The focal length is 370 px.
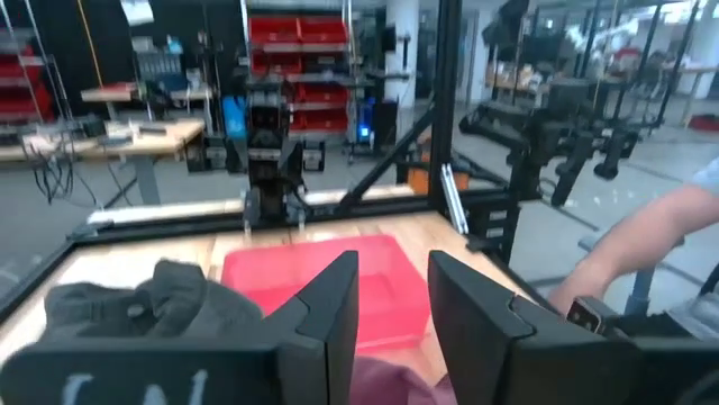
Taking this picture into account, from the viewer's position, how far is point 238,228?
29.78 inches

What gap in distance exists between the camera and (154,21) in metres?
3.89

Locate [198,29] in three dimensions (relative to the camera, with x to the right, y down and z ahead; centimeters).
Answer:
(-182.0, -195.0, 399.5)

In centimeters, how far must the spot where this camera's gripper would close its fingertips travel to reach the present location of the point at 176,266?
42.5

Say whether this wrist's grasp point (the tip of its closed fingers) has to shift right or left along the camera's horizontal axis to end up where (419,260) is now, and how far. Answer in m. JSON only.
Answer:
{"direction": "right", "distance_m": 0.092}

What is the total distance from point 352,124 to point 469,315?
4219 mm

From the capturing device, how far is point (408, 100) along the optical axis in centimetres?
425.0

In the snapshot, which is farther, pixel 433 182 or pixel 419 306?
pixel 433 182

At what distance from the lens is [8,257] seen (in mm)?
2054

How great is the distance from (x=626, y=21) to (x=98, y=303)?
15.616 feet

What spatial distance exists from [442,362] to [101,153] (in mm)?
1960

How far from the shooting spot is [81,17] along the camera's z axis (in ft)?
12.34

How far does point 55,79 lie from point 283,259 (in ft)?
15.88

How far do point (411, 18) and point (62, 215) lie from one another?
3.78 meters

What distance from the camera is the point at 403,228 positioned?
0.77 metres

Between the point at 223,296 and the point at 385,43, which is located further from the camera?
the point at 385,43

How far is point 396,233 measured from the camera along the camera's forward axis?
0.75 m

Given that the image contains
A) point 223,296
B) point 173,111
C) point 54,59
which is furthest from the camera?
point 54,59

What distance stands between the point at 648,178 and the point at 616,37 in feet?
4.82

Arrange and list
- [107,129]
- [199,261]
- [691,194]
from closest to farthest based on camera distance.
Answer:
[199,261], [691,194], [107,129]

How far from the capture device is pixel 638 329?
0.77 metres

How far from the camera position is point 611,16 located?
3.61 meters

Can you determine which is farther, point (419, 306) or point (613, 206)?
point (613, 206)

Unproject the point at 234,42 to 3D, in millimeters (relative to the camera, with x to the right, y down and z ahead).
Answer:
(-1462, -1864, 4116)

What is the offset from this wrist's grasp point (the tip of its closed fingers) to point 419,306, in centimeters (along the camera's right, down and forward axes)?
(5.6, 9.8, 31.3)

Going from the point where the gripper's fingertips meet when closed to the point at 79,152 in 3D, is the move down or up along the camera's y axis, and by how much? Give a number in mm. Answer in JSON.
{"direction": "up", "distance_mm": 280}

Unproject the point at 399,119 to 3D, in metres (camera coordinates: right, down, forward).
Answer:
(0.431, -1.009, 4.263)
